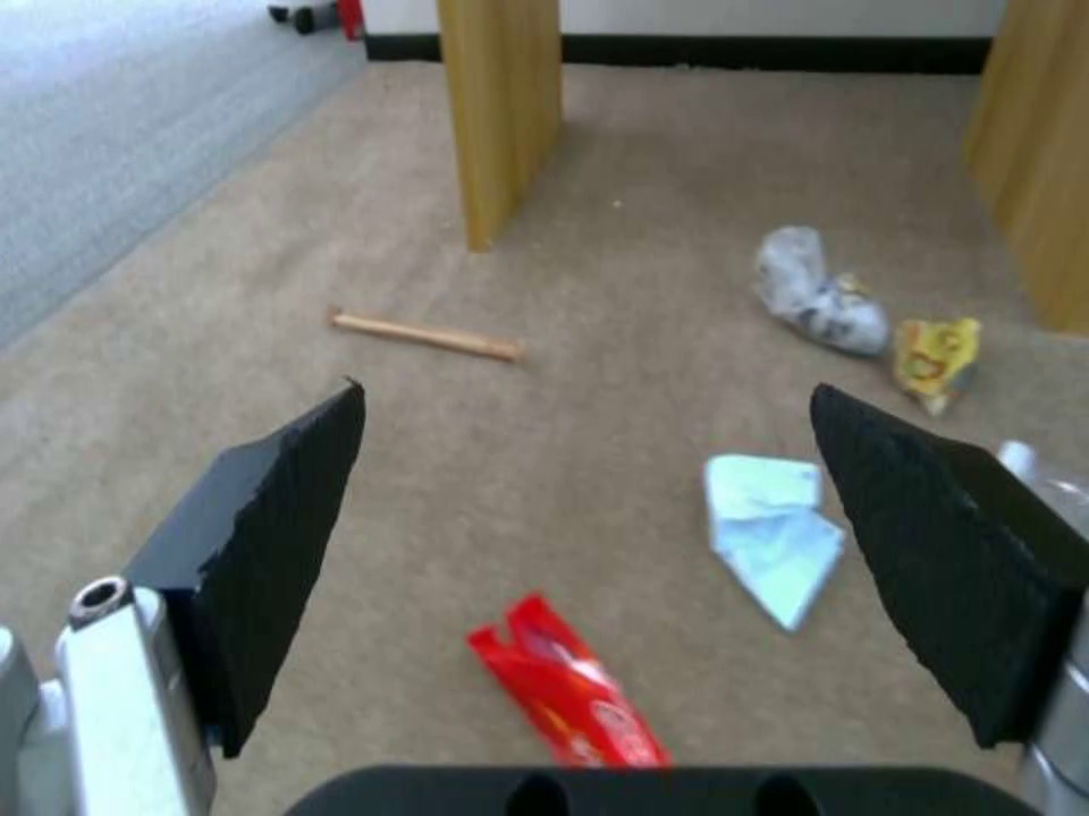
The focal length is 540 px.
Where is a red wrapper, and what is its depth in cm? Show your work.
Location: (567, 698)
Endpoints: (534, 726), (605, 669)
Size in the image = √((605 − 534)² + (726 − 669)²) = 91 px
Physical size ≈ 5.9 cm
Distance = focal length × physical size / size in the image = 540 × 5.9 / 91 = 35.0 cm
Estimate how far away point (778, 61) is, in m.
1.09
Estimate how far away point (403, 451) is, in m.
0.55
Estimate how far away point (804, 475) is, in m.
0.43
